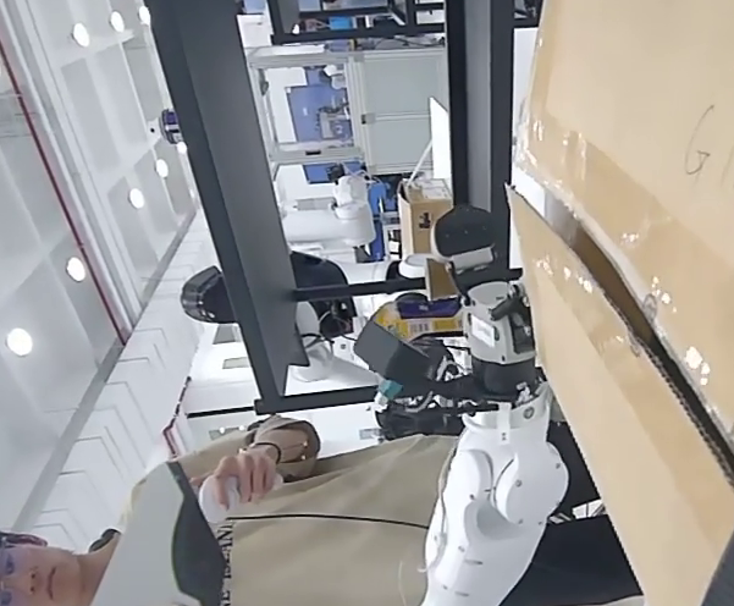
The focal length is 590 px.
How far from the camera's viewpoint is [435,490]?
986 millimetres

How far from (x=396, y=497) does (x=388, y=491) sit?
0.053 feet

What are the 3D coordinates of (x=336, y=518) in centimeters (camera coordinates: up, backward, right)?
(-35.4, -97.0, -5.8)

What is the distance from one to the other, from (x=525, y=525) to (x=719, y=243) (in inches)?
18.50

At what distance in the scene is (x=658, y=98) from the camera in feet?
0.499

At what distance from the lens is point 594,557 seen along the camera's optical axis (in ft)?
2.790

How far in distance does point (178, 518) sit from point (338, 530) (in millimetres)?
925

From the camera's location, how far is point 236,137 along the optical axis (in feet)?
2.700

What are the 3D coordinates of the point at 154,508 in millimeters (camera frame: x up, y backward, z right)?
(-34, -103, -35)

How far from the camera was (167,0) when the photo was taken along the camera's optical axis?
25.25 inches

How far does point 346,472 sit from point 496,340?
2.040 ft

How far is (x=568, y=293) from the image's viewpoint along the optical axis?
8.26 inches

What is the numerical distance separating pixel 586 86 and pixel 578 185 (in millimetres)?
33

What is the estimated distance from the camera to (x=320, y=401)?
0.882 metres

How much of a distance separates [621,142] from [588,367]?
2.96 inches

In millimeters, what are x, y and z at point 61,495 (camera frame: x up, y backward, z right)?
(-1388, -4578, -2179)

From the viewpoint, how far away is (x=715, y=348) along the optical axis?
4.77 inches

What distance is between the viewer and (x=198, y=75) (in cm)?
68.9
